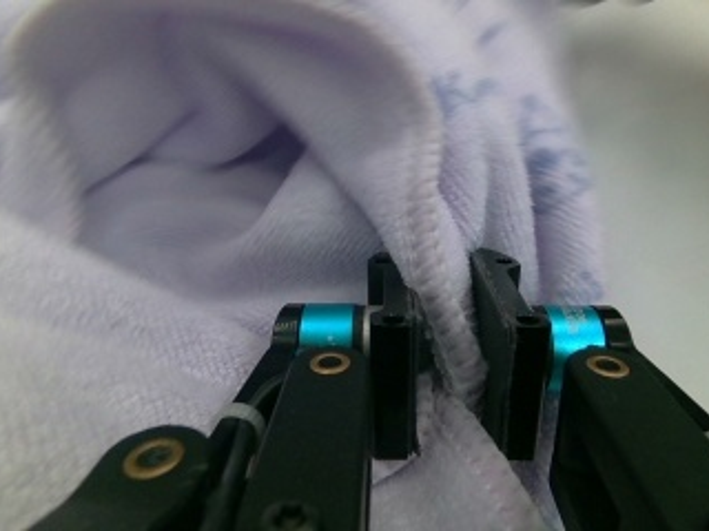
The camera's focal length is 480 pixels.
The estimated depth of pixel column 504, row 397 from the camera is 7.9 cm.
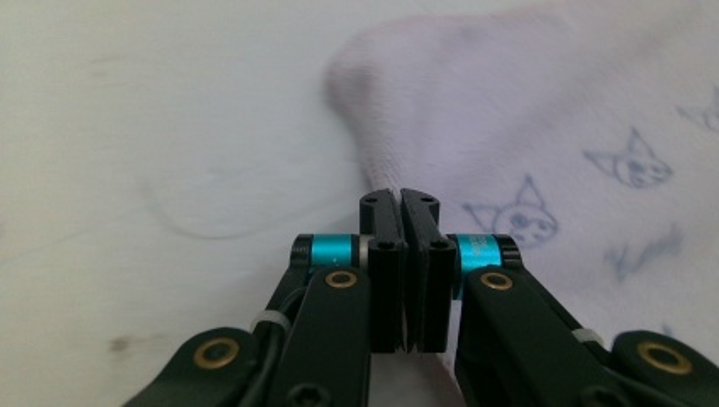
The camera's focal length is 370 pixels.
The estimated depth of pixel column 183, row 219 from the camera is 11.7 cm.
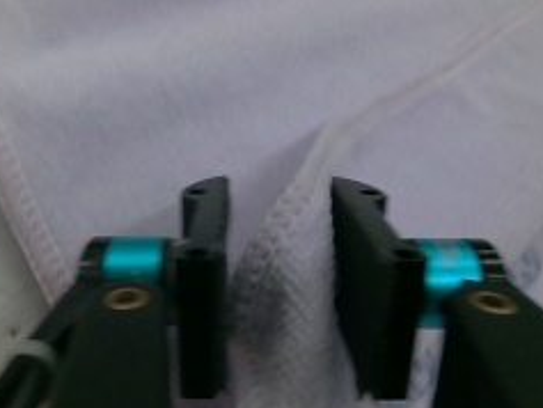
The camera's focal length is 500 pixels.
The estimated depth of pixel column 376, row 8 from the camera is 18.6 cm.
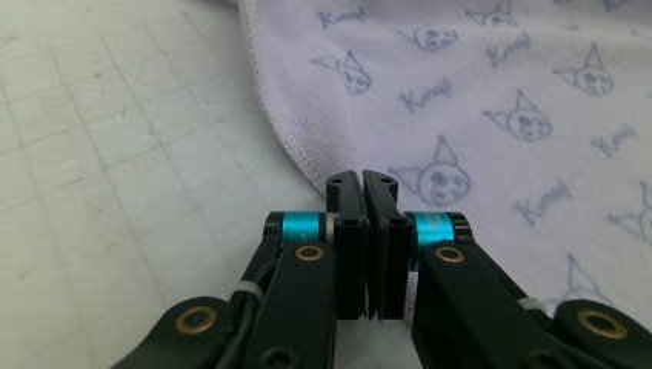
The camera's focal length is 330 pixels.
The estimated depth of pixel column 157, row 295 from the camera is 9.4 cm.
